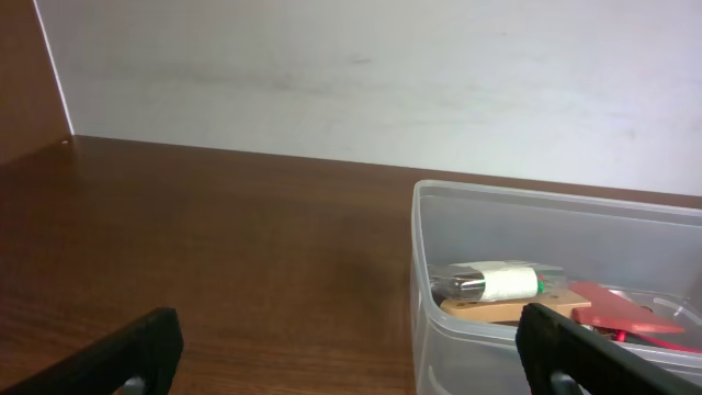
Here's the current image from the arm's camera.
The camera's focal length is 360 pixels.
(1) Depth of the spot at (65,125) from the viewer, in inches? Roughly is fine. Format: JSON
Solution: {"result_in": 26}
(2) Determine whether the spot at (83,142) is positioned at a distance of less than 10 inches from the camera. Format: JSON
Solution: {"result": false}
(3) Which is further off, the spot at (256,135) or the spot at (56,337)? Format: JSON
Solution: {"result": "spot at (256,135)"}
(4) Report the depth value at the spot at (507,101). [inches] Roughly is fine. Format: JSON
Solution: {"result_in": 22}
